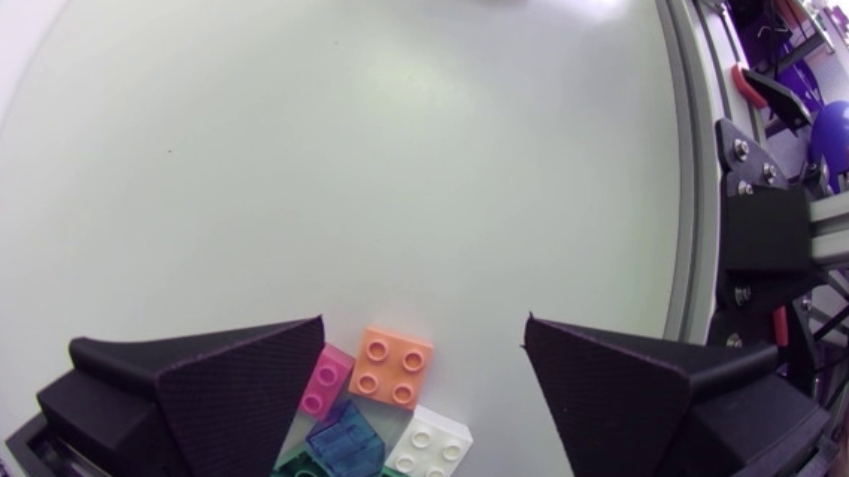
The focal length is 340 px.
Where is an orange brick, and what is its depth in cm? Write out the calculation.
Position in the image: (390, 365)
Endpoints: (356, 357), (424, 377)
Size in pixels = sqrt((424 - 356)**2 + (377 - 357)**2) = 71 px
Physical size ~ 3.1 cm
Distance = focal length * physical size / size in pixels = 340 * 3.1 / 71 = 14.8 cm
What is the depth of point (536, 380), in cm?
15.8
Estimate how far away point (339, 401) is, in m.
0.153
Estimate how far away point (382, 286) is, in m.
0.163
